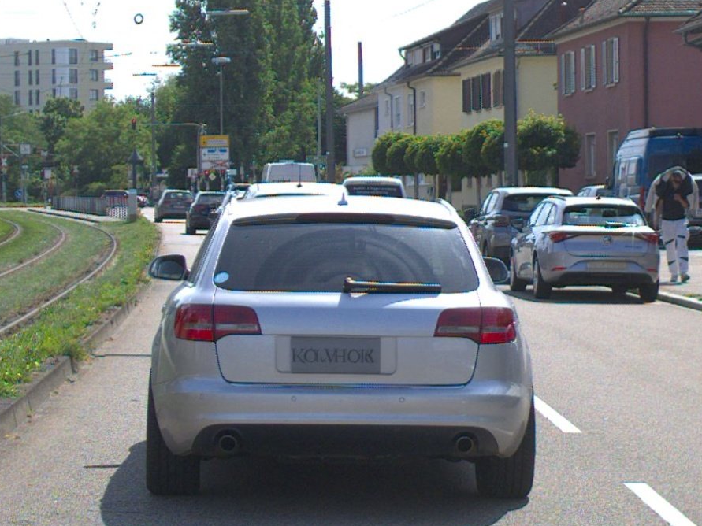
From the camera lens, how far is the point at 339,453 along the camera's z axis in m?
11.7

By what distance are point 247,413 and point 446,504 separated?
1598mm

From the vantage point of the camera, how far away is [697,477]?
47.0 feet

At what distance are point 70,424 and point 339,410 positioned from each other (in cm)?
540

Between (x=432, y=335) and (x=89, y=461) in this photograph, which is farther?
(x=89, y=461)

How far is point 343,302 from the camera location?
11.8 metres

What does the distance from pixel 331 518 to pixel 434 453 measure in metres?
0.79

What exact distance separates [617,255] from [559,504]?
2475cm

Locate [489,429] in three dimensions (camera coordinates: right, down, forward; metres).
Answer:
(0.60, 0.72, 11.74)

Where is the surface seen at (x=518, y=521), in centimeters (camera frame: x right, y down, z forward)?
(77, 117, 1234)

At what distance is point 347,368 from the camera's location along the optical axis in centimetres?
1188

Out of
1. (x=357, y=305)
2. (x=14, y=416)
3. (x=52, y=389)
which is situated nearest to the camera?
(x=357, y=305)

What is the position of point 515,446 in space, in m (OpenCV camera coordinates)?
(0.72, 0.80, 11.86)

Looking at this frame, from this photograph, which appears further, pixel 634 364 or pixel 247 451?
pixel 634 364

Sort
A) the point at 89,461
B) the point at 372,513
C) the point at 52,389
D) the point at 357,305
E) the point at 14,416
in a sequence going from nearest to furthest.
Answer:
the point at 357,305
the point at 372,513
the point at 89,461
the point at 14,416
the point at 52,389

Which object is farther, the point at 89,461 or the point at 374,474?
the point at 89,461

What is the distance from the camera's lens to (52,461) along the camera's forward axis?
14.7 metres

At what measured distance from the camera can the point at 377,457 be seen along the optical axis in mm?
11684

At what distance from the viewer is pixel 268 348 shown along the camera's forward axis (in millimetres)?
11781

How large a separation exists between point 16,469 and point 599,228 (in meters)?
23.7

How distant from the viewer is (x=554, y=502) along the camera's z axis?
12457mm

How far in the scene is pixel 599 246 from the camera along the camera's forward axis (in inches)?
1467

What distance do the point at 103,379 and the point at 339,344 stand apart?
8952 millimetres
